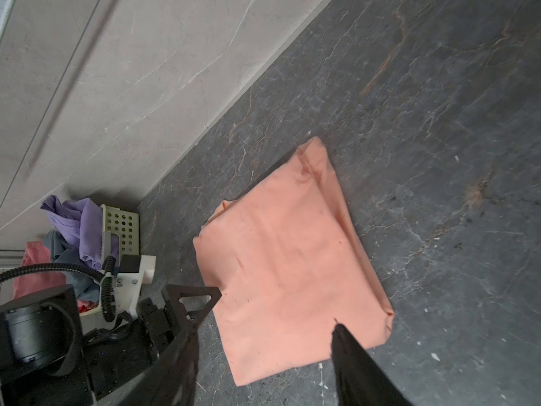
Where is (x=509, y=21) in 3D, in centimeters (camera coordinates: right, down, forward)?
(23.7, -16.9, 23.4)

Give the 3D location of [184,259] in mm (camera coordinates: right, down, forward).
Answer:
(-171, 104, 444)

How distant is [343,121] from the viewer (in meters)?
0.312

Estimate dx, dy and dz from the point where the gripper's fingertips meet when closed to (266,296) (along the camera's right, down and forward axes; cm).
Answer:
(-0.3, 7.0, 21.8)

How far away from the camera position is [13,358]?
0.599 feet

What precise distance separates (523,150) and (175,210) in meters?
0.519

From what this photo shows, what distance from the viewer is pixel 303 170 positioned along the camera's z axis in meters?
0.318

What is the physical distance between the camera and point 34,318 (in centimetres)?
19.2

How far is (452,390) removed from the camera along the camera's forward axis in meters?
0.207

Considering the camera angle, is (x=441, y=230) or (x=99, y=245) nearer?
(x=441, y=230)

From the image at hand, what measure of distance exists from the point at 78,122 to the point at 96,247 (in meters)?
0.228

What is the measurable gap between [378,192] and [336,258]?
0.089 metres

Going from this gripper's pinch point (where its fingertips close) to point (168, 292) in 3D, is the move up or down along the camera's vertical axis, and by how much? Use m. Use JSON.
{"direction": "down", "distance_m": 0.052}

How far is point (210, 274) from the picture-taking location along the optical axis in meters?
0.371

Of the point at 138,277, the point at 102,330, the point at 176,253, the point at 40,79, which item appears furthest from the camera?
the point at 176,253

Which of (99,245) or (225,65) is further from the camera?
(99,245)

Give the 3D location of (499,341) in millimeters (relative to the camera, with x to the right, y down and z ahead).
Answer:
(195, 110, 198)

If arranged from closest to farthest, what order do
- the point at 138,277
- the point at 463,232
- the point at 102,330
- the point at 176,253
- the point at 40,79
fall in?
the point at 463,232 → the point at 102,330 → the point at 138,277 → the point at 40,79 → the point at 176,253

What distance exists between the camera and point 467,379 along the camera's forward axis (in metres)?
0.204

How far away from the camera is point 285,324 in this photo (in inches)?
11.55

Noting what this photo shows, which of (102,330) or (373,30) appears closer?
(102,330)

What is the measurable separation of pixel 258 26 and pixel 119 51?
22.1 cm

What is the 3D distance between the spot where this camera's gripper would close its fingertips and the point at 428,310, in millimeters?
212

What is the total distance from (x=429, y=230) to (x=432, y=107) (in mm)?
129

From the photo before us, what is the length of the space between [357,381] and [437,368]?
21.9cm

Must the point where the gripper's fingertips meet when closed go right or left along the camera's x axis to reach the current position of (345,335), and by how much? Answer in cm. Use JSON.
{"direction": "right", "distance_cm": 3.1}

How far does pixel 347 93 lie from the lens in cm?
31.6
